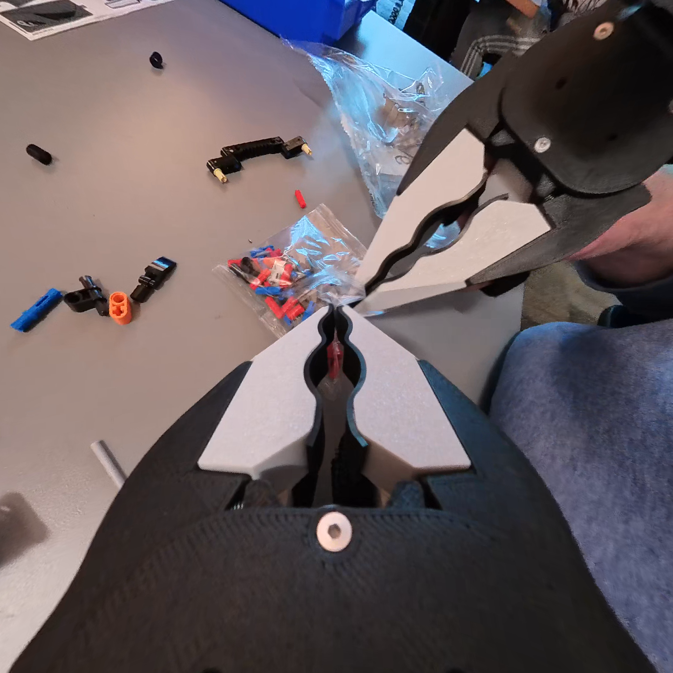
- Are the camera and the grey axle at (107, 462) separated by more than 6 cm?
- yep
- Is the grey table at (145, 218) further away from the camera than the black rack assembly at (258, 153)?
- nope
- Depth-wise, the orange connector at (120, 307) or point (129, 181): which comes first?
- the orange connector at (120, 307)
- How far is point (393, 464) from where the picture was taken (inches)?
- 2.6 in
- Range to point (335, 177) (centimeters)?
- 24.6 cm
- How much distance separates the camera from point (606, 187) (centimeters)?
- 11.3 cm
